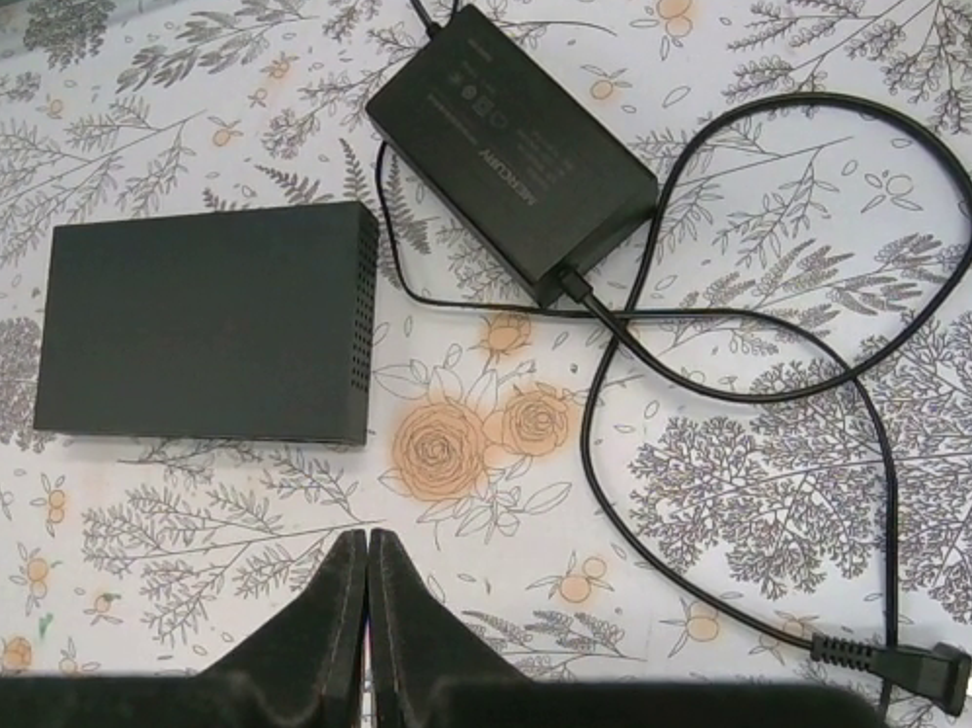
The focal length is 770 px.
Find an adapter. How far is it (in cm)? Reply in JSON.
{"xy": [533, 174], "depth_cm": 28.1}
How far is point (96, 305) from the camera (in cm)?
35.2
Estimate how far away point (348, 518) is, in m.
0.330
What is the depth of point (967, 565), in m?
0.256
